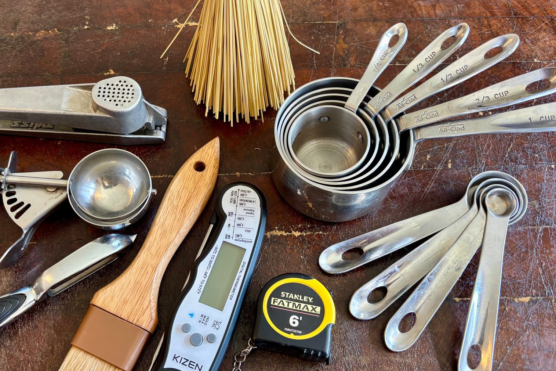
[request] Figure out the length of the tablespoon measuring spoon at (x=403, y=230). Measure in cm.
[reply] 14.3
